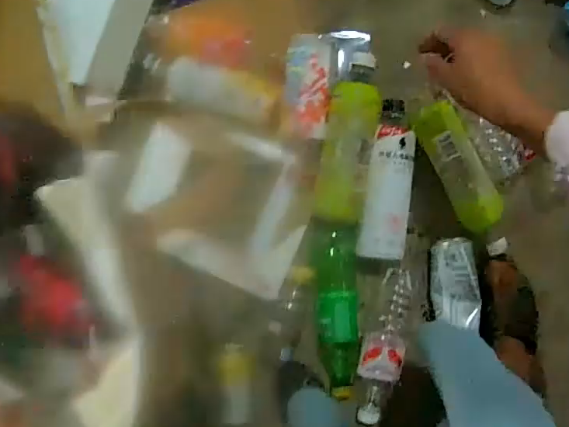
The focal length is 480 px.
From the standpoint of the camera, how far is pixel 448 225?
0.618 meters

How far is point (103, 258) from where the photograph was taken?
26.4 centimetres

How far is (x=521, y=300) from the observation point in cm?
60.3

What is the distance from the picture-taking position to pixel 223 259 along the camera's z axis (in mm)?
654

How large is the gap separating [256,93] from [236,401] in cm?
42.8

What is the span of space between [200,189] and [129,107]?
17.5 centimetres

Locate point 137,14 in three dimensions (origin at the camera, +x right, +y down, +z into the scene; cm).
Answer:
(-22.2, -31.2, 67.2)

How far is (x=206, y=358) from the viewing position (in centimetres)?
63.5

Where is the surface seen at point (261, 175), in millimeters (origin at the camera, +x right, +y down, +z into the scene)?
(-30, -52, 645)

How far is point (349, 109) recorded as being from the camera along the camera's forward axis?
24.74 inches

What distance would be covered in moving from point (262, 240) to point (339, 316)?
0.476ft

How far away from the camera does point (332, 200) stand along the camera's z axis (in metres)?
0.628

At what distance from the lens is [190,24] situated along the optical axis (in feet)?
2.036

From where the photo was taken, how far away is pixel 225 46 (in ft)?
2.052

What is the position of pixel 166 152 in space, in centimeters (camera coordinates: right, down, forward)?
(-16.6, -8.8, 66.4)
